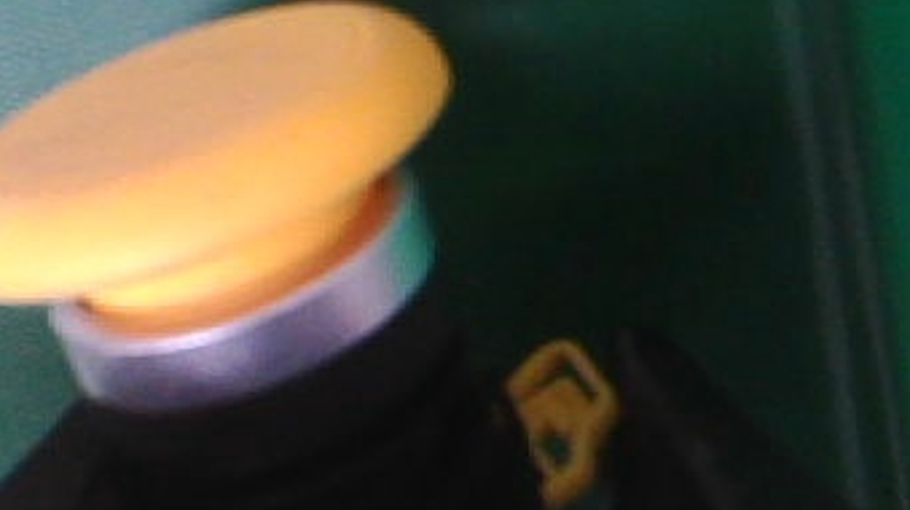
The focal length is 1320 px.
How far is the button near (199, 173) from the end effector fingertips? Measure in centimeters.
4.0

